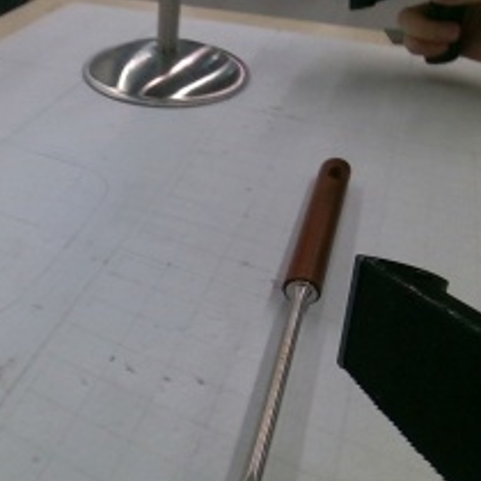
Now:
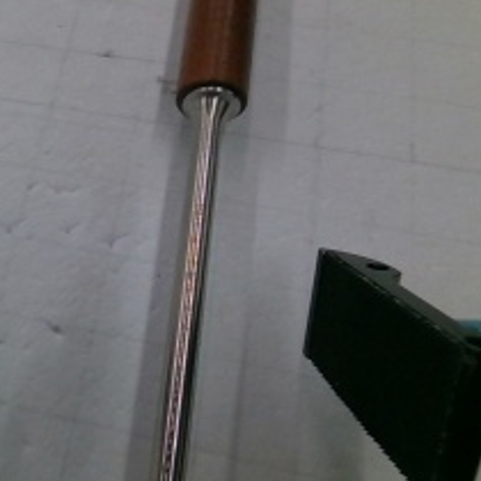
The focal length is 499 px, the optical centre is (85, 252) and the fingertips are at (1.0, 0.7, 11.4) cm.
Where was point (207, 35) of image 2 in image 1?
[304, 254]
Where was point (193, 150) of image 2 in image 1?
[288, 312]
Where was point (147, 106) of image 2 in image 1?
[264, 291]
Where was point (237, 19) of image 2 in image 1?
[321, 250]
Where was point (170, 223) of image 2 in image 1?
[271, 347]
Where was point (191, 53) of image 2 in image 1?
[294, 264]
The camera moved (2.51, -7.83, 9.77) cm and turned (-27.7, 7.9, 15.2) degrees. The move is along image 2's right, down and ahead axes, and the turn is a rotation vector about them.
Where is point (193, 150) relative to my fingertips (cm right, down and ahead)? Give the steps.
Match in image 1: (288, 312)
Lens distortion: small
With the camera's turn undone = (288, 312) rotated by (27.7, -7.9, -15.2) degrees = (200, 17)
Shift in y = 17 - 150 = -133 px
Pixels from centre = 17 - 252 = -235 px
Depth = (focal length * move down - pixels from centre * move ahead) / shift = (499 * (-7.83) - (-235) * 9.77) / (-133) = (-3907.17 - (-2295.95)) / (-133) = -1611.22 / (-133) = 12.1 cm
Right of the camera = (x - centre x) * depth / focal length = (193 - 85) * 12.1 / 499 = 2.6 cm
Down from the camera = (y - centre y) * depth / focal length = (150 - 252) * 12.1 / 499 = -2.5 cm
From the fingertips = (right, down, depth) - fingertips = (2.6, -2.5, 12.1) - (1.0, 0.7, 11.4) = (1.6, -3.2, 0.7) cm
Between the fingers? no
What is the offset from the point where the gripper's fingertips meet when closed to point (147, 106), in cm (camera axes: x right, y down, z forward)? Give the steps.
Match in image 1: (264, 291)
Lens distortion: small
With the camera's turn undone = (264, 291) rotated by (27.7, -7.9, -15.2) degrees = (174, -1)
Shift in y = -1 - 106 = -107 px
Pixels from centre = -1 - 252 = -253 px
Depth = (focal length * move down - pixels from centre * move ahead) / shift = (499 * (-7.83) - (-253) * 9.77) / (-107) = (-3907.17 - (-2471.81)) / (-107) = -1435.36 / (-107) = 13.4 cm
Right of the camera = (x - centre x) * depth / focal length = (147 - 85) * 13.4 / 499 = 1.7 cm
Down from the camera = (y - centre y) * depth / focal length = (106 - 252) * 13.4 / 499 = -3.9 cm
From the fingertips = (right, down, depth) - fingertips = (1.7, -3.9, 13.4) - (1.0, 0.7, 11.4) = (0.7, -4.6, 2.0) cm
Between the fingers? no
